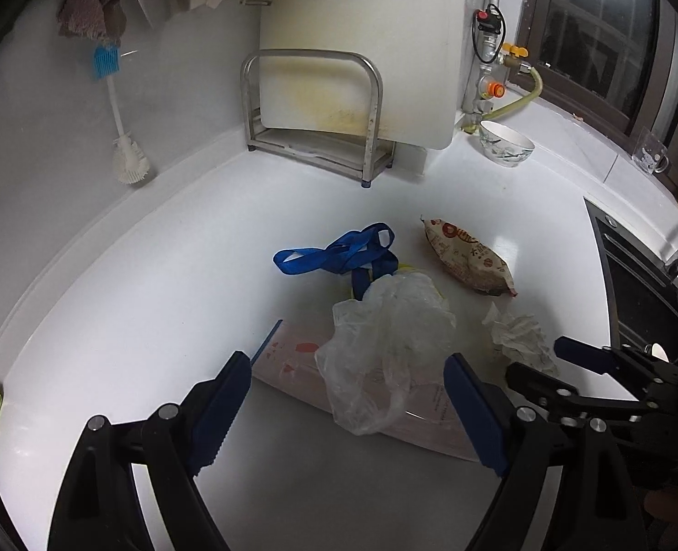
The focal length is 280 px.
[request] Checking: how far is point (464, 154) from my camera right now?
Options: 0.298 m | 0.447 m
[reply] 0.447 m
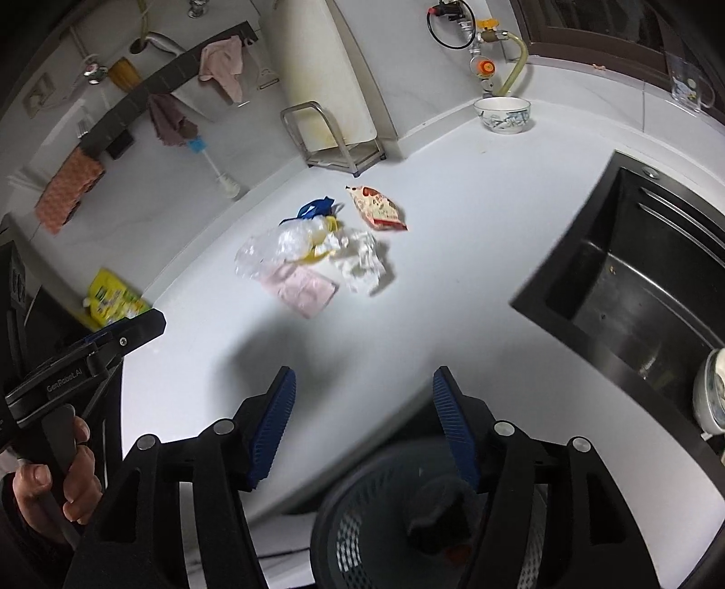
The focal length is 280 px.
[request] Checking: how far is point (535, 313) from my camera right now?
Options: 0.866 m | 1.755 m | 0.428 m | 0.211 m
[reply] 0.211 m
